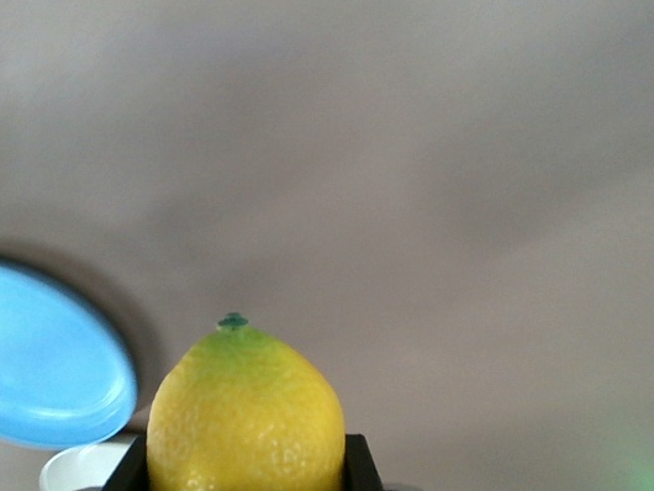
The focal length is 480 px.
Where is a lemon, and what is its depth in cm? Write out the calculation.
Location: (247, 422)
Edge pixels: (147, 443), (343, 443)
Size in the image = 343 - 147 = 196 px
Real size ~ 5.6 cm
Distance = focal length * real size / size in the image = 480 * 5.6 / 196 = 13.7 cm
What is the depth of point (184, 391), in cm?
13.5
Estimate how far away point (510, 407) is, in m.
0.37
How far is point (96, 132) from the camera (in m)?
0.28
